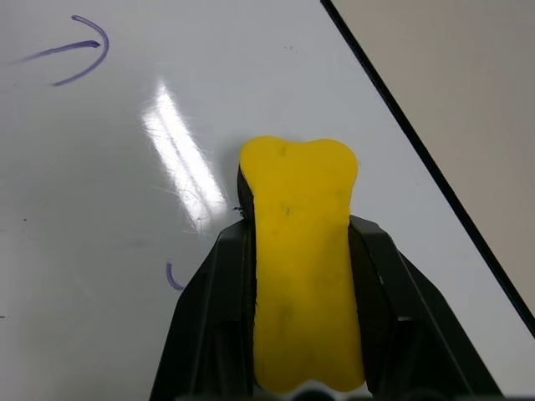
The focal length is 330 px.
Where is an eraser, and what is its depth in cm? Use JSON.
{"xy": [299, 276], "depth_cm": 8.0}
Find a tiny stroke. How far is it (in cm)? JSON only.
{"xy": [170, 274], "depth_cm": 10.7}
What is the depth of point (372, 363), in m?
0.07
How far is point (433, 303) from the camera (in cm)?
6.5
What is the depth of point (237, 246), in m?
0.08
